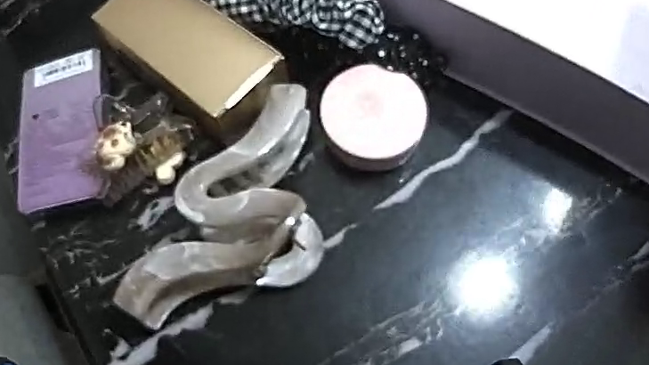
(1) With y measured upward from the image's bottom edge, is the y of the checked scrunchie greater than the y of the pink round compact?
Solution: Yes.
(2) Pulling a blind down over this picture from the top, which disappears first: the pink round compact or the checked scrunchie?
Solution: The checked scrunchie.
